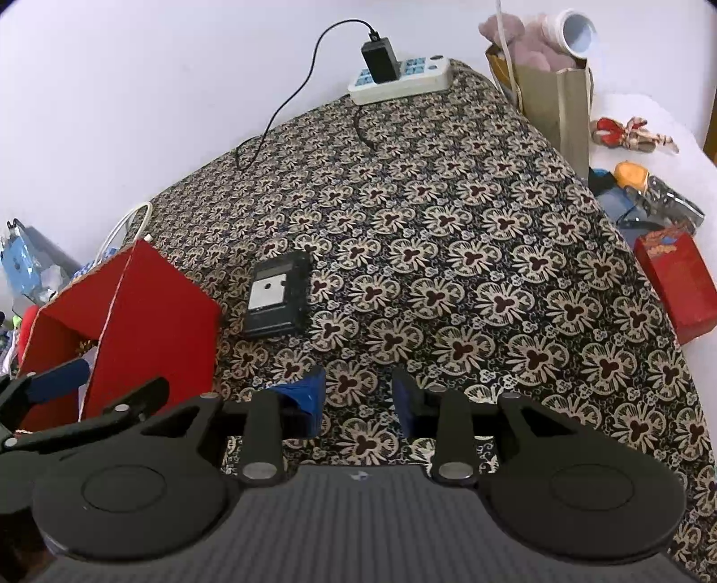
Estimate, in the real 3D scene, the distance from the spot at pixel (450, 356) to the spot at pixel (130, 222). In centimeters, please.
roughly 82.0 centimeters
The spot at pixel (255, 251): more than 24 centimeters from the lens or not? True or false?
true
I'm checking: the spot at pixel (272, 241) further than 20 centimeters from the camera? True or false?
true
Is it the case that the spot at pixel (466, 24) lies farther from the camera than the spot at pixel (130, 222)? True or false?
false
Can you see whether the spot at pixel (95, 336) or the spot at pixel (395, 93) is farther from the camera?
the spot at pixel (395, 93)
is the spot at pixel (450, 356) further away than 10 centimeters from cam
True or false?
true
